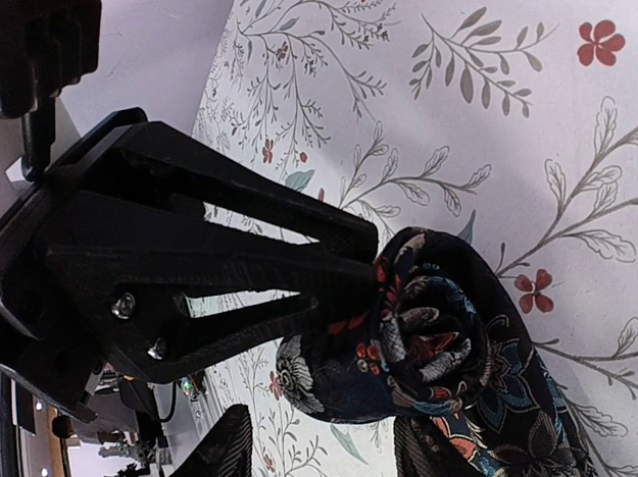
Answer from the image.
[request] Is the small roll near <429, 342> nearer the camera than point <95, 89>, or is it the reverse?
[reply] the small roll near <429, 342>
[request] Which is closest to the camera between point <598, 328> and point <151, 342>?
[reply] point <598, 328>
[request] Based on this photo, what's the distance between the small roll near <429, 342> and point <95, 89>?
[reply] 50.6 cm
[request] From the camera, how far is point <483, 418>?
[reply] 9.0 cm
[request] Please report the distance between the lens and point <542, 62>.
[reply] 8.5 cm
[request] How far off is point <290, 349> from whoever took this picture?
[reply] 10.0 cm
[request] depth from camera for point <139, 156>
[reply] 8.5 cm
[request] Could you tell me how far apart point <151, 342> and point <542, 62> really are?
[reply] 15.0 cm
